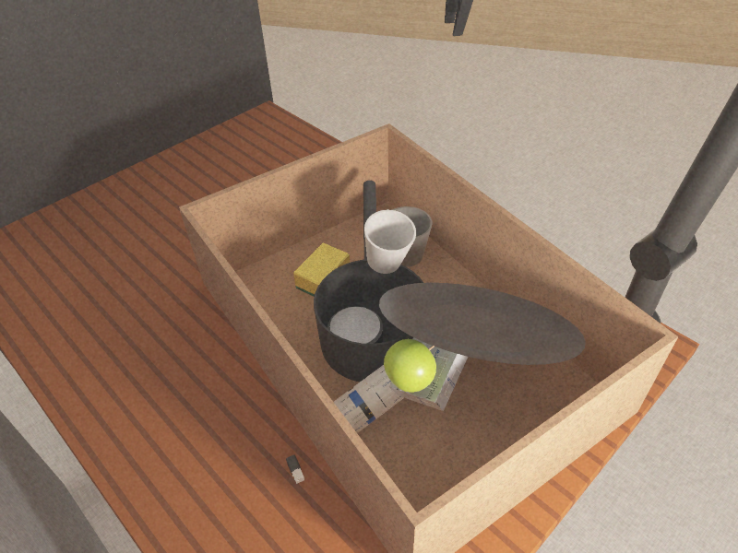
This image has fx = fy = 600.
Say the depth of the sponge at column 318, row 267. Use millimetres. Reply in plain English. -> From the viewpoint of this photo, the sponge at column 318, row 267 is 1013 mm away.
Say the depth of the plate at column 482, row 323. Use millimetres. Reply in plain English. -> From the viewpoint of this photo, the plate at column 482, row 323 is 812 mm away.
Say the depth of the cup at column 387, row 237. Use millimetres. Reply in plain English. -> From the viewpoint of this photo, the cup at column 387, row 237 is 932 mm away.
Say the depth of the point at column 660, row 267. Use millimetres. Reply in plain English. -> From the viewpoint of this photo, the point at column 660, row 267 is 811 mm away.
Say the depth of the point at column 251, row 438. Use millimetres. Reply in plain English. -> From the viewpoint of this photo, the point at column 251, row 438 is 841 mm away.
